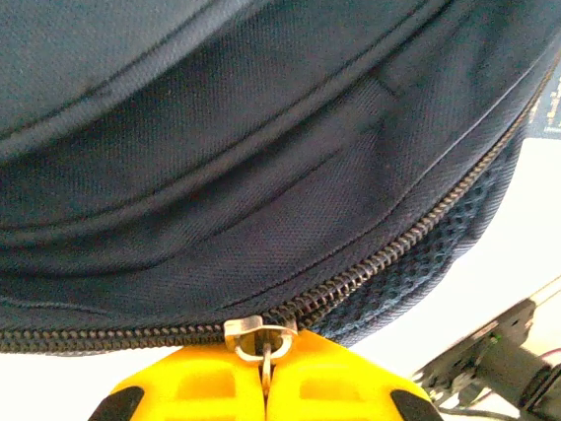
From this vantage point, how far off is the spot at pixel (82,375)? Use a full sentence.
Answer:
Looking through the camera, the spot at pixel (82,375) is about 21.1 centimeters away.
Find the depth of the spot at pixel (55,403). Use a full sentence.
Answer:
The spot at pixel (55,403) sits 20.9 centimeters from the camera.
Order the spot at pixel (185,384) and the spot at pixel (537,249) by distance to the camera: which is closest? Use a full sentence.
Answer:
Between the spot at pixel (185,384) and the spot at pixel (537,249), the one that comes first in depth is the spot at pixel (185,384).
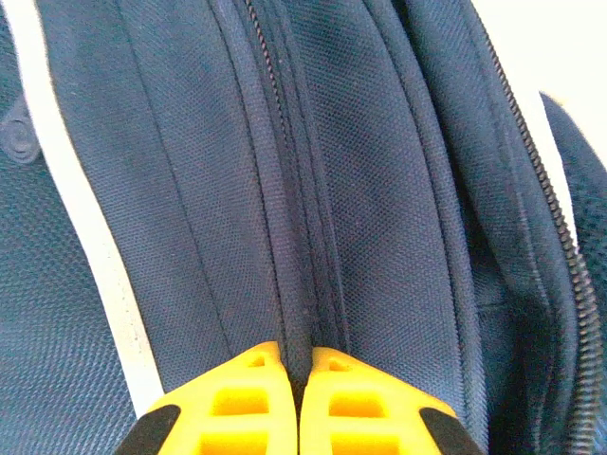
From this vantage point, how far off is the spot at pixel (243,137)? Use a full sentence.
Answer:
Looking through the camera, the spot at pixel (243,137) is about 8.7 centimeters away.
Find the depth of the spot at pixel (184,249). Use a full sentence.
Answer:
The spot at pixel (184,249) sits 10.0 centimeters from the camera.
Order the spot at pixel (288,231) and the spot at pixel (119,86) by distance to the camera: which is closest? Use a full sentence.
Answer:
Between the spot at pixel (288,231) and the spot at pixel (119,86), the one that comes first in depth is the spot at pixel (288,231).
